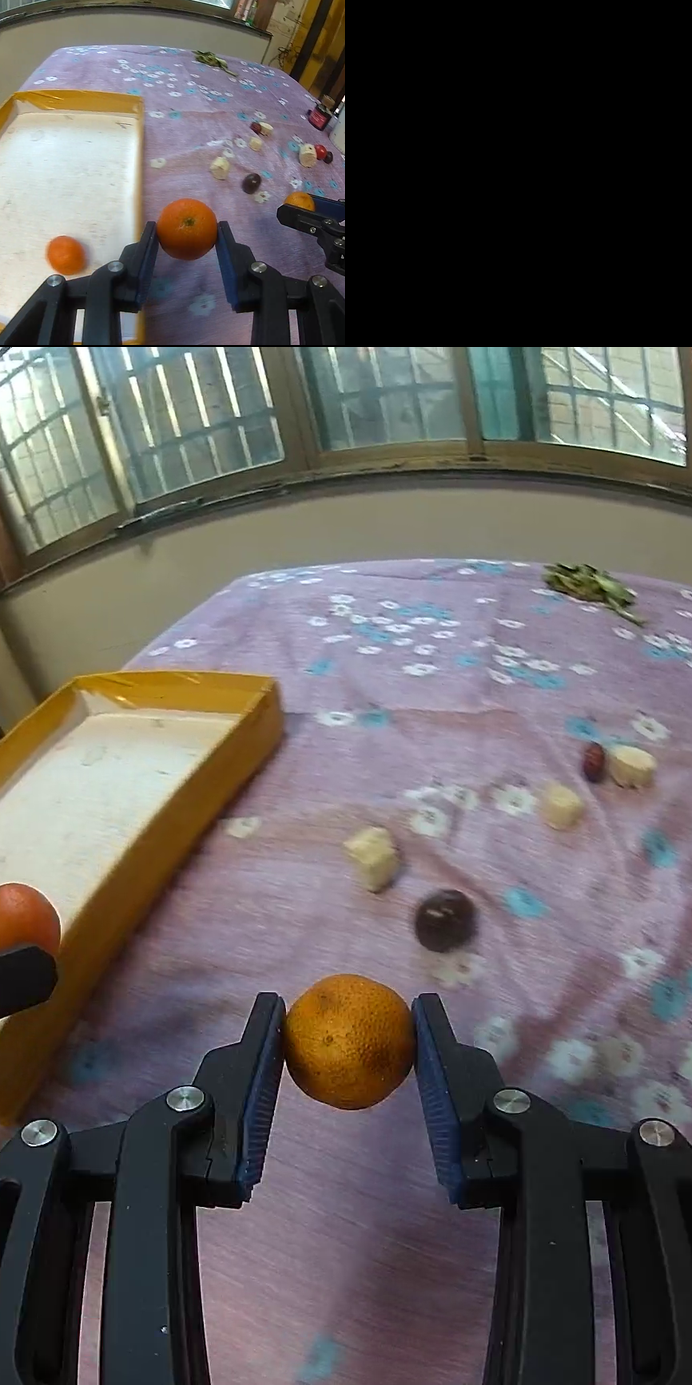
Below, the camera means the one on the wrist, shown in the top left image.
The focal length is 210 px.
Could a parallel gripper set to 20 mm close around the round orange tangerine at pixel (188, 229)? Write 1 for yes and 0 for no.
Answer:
0
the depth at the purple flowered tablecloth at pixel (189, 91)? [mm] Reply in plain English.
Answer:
About 413 mm from the camera.
